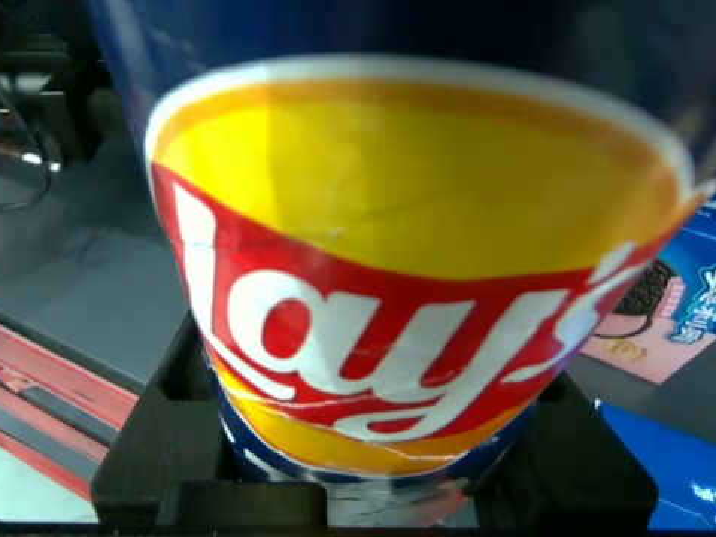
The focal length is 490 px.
[request] Is point [671, 494] at a shallower depth than point [151, 355]?
[reply] yes
[request] Is point [145, 202] out past 30 cm from the camera?
[reply] yes
[request] Give an estimate of the distance between point [671, 494] and point [121, 406]. Give it in cm. Round it.
[reply] approximately 35 cm
[request] Work out how far point [124, 403] is from the camera's viewpoint. Give it in cm. Round it.
[reply] approximately 36 cm
[request] is point [619, 399] behind point [33, 200] depth-wise
[reply] no
[request] What's the depth to point [121, 406], in cm? Round it.
[reply] approximately 36 cm
